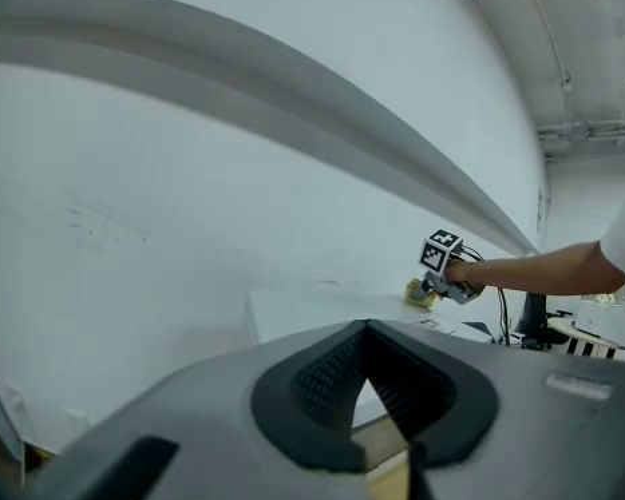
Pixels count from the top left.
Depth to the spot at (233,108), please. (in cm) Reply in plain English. Approximately 43.5 cm.
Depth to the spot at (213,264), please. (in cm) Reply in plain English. Approximately 49.4 cm.
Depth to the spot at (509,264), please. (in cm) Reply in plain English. Approximately 26.5 cm.
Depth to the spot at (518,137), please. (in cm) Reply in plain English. Approximately 92.9 cm.
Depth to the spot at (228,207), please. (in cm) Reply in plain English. Approximately 48.5 cm.
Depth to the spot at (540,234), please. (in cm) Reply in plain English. Approximately 162.1 cm.
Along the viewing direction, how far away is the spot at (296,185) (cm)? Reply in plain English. 53.6 cm, roughly.
